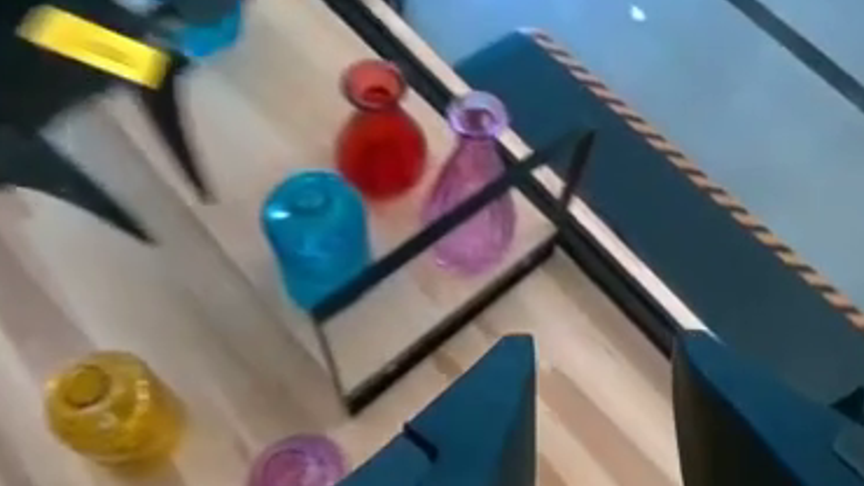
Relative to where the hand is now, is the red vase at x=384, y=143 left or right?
left

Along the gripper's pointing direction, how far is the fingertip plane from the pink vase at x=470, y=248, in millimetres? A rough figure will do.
393

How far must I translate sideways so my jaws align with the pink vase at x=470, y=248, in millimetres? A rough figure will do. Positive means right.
-58

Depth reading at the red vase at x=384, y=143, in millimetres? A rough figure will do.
526

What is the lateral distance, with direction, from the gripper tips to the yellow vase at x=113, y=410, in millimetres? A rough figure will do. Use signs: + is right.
-253

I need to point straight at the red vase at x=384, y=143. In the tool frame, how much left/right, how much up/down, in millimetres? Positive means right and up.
(-118, -72)

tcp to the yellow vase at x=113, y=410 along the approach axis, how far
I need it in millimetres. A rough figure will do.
271

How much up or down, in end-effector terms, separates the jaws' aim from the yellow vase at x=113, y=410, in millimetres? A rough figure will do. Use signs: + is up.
-190

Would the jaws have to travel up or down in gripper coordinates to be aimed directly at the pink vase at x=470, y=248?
down

